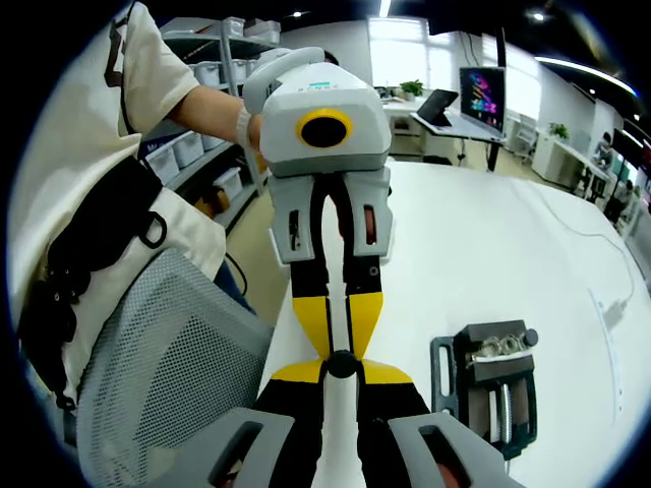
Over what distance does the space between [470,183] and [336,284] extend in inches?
17.52

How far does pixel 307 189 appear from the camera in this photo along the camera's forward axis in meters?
0.14

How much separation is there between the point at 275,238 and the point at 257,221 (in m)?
1.75

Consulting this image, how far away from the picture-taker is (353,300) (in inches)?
5.00

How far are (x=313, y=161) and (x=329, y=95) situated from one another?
1.75 inches

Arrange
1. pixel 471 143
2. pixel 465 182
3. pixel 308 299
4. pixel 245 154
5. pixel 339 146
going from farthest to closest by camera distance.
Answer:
pixel 471 143 > pixel 245 154 > pixel 465 182 > pixel 308 299 > pixel 339 146

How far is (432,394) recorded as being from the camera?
6.74 inches

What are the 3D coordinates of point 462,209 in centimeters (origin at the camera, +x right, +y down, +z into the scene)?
(25.2, -9.9, 37.6)

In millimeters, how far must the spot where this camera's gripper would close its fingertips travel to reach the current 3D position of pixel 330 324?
23

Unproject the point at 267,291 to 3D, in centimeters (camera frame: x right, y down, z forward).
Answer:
(-41.4, 19.0, 121.2)

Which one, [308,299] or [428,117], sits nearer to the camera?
[308,299]

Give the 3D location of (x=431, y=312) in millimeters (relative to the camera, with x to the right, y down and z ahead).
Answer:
(115, 65, 239)

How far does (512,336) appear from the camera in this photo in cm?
15.6

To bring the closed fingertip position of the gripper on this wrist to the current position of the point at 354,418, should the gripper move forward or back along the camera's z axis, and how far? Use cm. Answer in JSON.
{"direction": "forward", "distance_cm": 4.2}

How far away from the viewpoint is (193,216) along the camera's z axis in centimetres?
20.5

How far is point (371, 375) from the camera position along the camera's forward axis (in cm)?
8.9

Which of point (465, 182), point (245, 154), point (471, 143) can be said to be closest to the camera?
point (465, 182)

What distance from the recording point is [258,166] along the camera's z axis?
1957mm

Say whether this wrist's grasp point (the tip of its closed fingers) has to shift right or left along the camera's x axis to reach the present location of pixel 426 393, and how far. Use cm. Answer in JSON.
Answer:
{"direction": "right", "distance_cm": 8.7}

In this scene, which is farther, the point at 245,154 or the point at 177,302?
the point at 245,154

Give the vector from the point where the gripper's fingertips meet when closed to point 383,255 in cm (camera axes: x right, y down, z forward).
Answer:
(2.4, -6.4, 0.5)

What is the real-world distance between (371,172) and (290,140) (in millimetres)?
61

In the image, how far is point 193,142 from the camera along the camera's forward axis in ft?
3.56

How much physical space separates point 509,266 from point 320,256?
12.45 inches

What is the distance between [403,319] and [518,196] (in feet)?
1.64

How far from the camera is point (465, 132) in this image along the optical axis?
1.604ft
